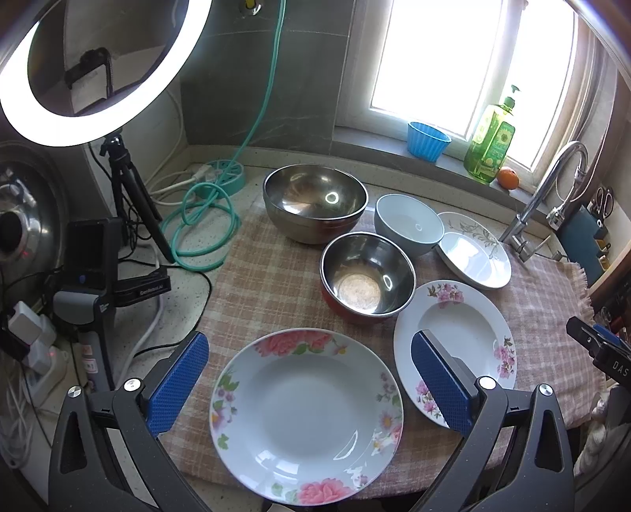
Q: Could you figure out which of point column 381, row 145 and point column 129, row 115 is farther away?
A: point column 381, row 145
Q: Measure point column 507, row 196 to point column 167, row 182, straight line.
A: 86.1 cm
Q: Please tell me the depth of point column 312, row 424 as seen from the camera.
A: 20.2 cm
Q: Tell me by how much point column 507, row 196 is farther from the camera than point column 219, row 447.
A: 33.6 cm
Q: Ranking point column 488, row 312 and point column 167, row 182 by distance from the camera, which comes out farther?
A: point column 167, row 182
